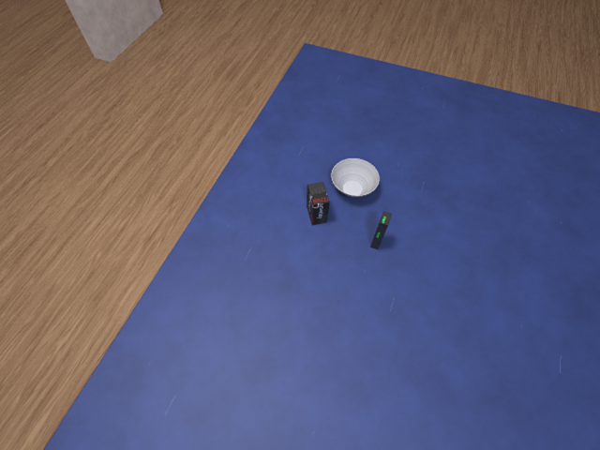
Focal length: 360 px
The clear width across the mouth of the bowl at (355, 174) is 8 cm.
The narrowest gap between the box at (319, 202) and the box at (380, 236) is 8 cm.
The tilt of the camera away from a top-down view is 31 deg.
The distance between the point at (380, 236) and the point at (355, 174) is 15 cm.
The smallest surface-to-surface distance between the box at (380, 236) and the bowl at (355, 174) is 6 cm.
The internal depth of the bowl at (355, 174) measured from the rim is 3 cm.
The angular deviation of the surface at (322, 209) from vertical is 0 deg.
